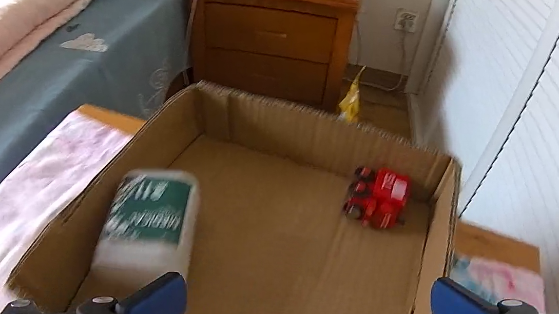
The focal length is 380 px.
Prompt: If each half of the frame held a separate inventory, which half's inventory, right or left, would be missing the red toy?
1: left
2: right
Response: 1: left

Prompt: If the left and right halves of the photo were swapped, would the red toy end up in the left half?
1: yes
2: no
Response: 1: yes

